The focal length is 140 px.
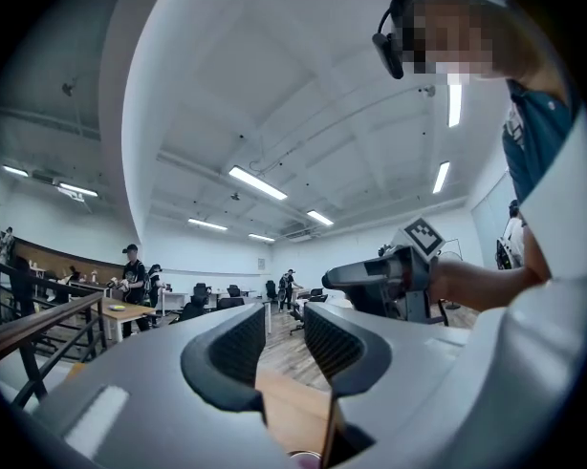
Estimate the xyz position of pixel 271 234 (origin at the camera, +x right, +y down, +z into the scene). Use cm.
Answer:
(-97.4, -0.1, 642.7)

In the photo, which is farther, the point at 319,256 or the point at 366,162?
the point at 319,256

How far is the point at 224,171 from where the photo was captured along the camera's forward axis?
9.637 ft

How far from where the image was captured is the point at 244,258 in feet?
20.611

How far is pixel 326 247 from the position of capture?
5643 mm

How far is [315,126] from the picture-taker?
2268 millimetres

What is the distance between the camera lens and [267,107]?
1856 millimetres

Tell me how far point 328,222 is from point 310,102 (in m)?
3.150

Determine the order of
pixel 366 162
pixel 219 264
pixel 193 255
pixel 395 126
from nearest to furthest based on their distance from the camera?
pixel 395 126
pixel 366 162
pixel 193 255
pixel 219 264

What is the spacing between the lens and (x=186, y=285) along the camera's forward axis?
166.52 inches

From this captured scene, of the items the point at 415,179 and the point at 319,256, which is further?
the point at 319,256

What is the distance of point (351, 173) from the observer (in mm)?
3545

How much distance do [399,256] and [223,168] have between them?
3542 millimetres

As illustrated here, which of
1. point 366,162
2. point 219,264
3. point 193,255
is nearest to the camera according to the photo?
point 366,162

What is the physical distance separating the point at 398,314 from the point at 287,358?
8.164 feet

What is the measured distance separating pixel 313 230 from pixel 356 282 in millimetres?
5624

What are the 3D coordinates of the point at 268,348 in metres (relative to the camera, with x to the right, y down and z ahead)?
(-0.438, 2.077, 2.183)

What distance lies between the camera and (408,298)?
6.32 inches

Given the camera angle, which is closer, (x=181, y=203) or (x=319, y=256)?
(x=181, y=203)

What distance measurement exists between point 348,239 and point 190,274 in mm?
5970

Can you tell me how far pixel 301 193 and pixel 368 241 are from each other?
2.834m

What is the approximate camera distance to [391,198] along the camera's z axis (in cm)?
416.9

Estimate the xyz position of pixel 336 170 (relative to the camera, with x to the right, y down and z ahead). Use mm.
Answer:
(1093, -1632, 3430)
